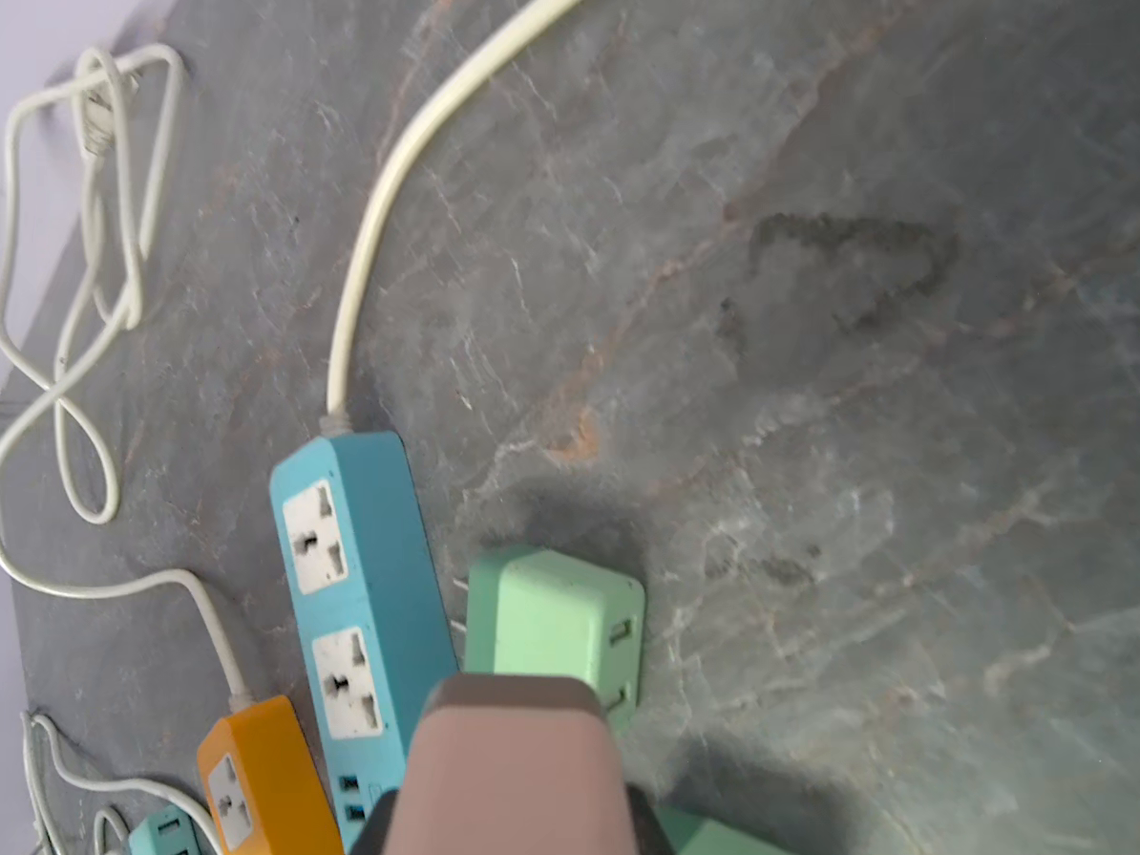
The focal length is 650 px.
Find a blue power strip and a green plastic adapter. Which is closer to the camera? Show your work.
Blue power strip: at (345, 501), depth ≈ 22.1 cm
Green plastic adapter: at (555, 612), depth ≈ 16.7 cm
Depths: 16.7 < 22.1
Answer: green plastic adapter
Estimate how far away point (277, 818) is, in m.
0.280
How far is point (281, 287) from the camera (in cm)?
29.7
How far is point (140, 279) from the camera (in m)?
0.376
